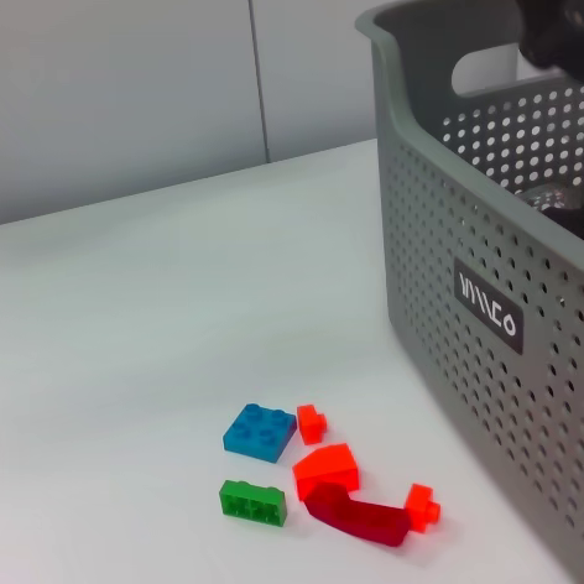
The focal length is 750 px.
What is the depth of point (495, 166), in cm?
48.5
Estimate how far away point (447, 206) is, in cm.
33.8
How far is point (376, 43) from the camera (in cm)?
36.4
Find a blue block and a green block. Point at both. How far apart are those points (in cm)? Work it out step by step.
Blue block: at (260, 432), depth ≈ 41.4 cm
Green block: at (260, 504), depth ≈ 36.6 cm
Offset across the image ≈ 2.6 cm
Depth offset = 41.4 − 36.6 = 4.8 cm
Distance = √(offset across the image² + depth offset²) = √(2.6² + 4.8²) = 5.5 cm
